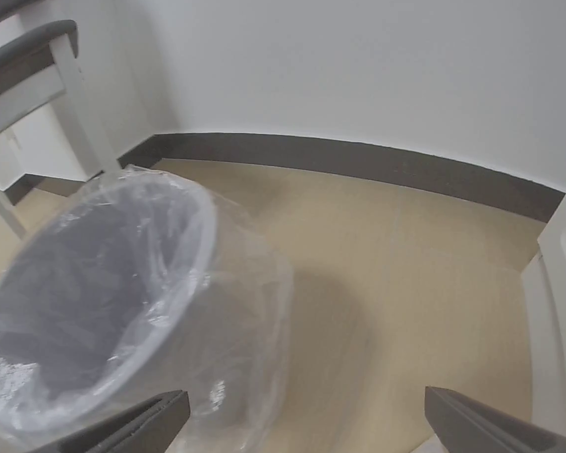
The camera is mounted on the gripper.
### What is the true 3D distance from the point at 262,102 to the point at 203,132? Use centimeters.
That's roughly 23.1 cm.

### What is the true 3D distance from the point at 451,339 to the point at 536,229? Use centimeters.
That's roughly 39.8 cm.

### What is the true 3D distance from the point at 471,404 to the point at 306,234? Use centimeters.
That's roughly 44.4 cm.

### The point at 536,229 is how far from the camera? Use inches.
Depth: 16.9 in.

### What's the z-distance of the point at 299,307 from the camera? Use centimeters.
Somewhere near 38.0 cm.

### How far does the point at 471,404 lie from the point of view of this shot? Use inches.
I'd say 2.2 in.

